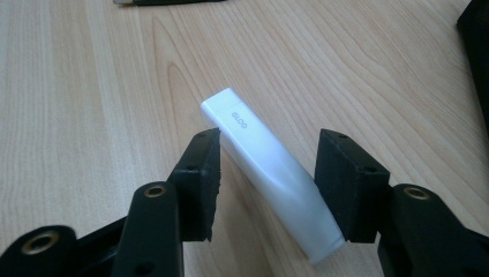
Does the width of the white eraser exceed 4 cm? no
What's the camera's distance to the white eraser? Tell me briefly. Estimated at 10.8 cm.
